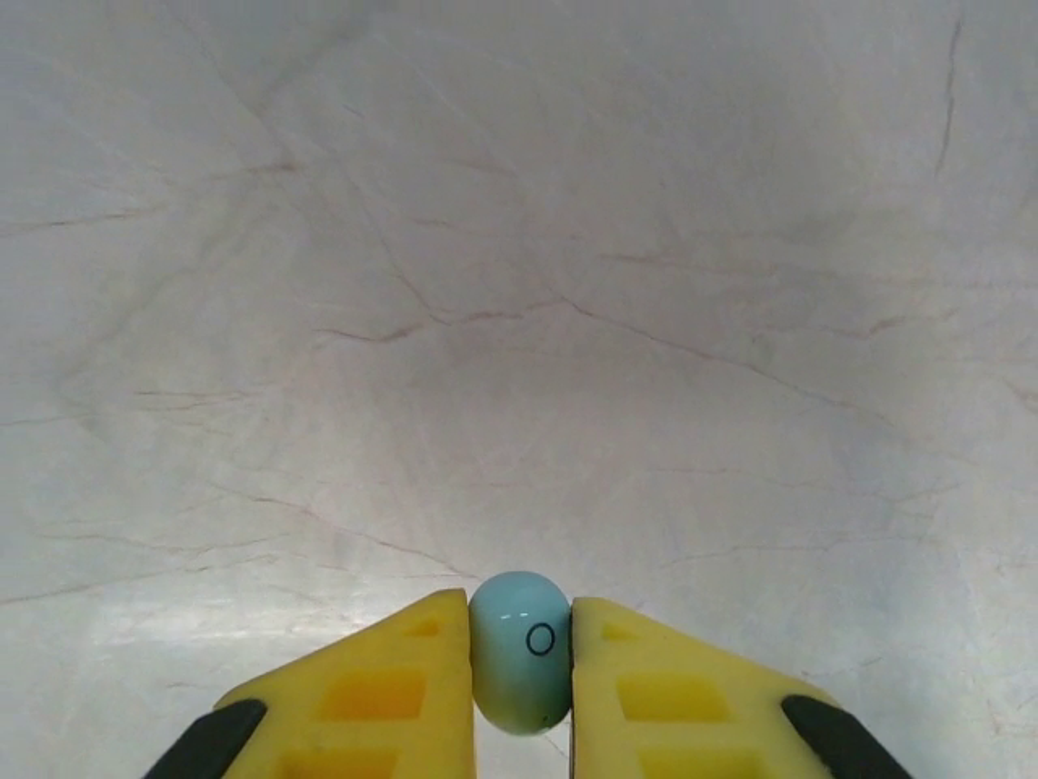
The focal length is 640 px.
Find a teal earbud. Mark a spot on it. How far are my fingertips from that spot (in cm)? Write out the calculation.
Where the fingertips would meet: at (521, 632), depth ≈ 9.3 cm
Teal earbud: at (519, 641), depth ≈ 8.1 cm
Ahead = object depth - fingertip depth = 8.1 - 9.3 = -1.2 cm
Right of the fingertips ≈ 0.0 cm
Down from the fingertips ≈ -0.3 cm
Total distance = √(ahead² + right² + down²) = √((-1.2)² + 0.0² + (-0.3)²) = 1.2 cm
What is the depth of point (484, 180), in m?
0.17
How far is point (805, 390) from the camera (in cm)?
18.4
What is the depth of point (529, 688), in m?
0.08
